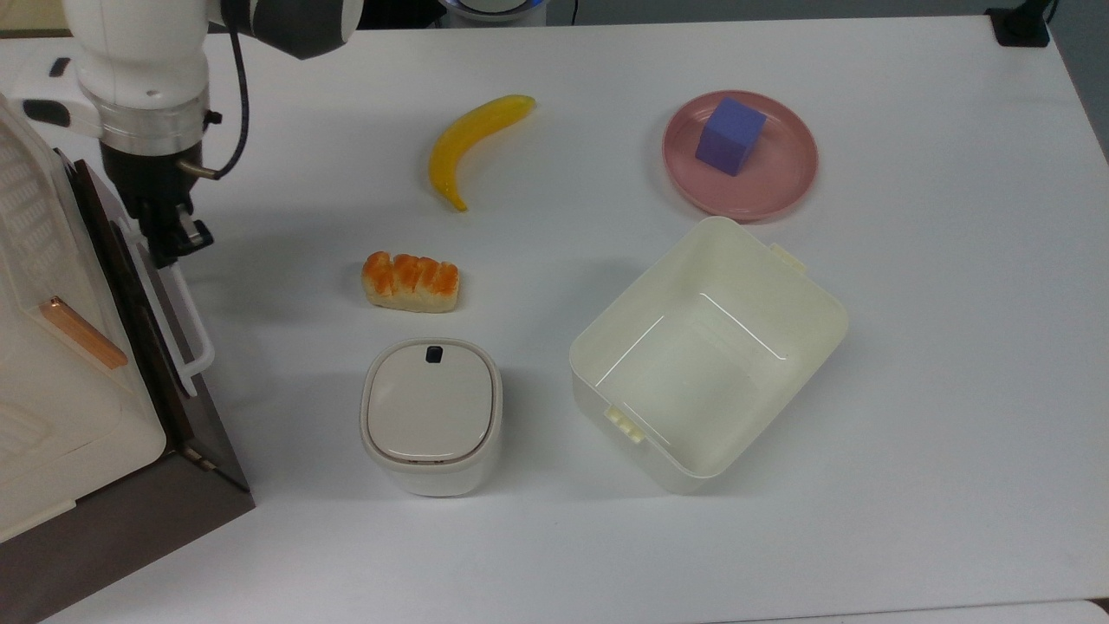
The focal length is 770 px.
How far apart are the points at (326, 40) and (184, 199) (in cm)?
18.4
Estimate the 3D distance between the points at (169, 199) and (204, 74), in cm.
12.0
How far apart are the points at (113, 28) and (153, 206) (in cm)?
19.5
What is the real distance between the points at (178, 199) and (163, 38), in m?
0.17
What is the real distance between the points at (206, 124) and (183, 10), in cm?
11.5
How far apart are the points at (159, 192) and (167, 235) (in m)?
0.09
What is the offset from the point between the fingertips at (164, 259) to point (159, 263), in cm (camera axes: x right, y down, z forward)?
0.1, 0.5, -1.1
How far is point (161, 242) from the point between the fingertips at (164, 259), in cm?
4.9
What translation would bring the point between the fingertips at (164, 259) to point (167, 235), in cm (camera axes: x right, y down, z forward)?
2.5, -1.9, -4.3
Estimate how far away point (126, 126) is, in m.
0.55
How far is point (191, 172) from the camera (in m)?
0.63
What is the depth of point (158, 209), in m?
0.65
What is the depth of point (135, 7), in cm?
48.1
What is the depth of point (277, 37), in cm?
57.9
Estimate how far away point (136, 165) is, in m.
0.59
